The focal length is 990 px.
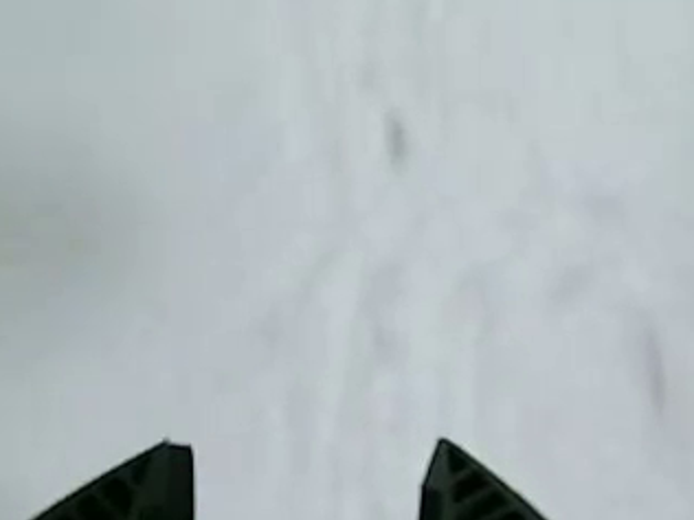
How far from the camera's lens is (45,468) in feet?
0.719

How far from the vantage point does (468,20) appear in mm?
208

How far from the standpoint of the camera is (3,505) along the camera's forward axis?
220 millimetres

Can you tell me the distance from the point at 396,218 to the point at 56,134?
0.253ft

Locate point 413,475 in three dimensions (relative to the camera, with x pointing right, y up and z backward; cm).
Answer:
(1.4, -4.6, -21.2)

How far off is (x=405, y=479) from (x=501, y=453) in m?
0.021

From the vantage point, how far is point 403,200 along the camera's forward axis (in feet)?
0.690

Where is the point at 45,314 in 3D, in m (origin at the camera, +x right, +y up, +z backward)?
(-0.068, -0.012, -0.218)

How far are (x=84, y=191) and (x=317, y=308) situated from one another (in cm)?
5.8

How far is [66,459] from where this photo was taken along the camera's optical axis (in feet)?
0.717

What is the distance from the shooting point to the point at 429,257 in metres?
0.210

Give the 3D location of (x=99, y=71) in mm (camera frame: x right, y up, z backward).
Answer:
(-54, 41, -215)

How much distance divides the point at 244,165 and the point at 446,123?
0.141ft

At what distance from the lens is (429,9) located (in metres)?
0.209

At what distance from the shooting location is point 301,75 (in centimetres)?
21.1

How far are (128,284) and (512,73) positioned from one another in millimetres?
92

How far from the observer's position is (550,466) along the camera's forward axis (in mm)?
209

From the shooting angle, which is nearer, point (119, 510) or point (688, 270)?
point (119, 510)

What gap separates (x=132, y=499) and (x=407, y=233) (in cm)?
10.6

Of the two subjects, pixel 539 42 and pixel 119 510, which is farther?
pixel 539 42
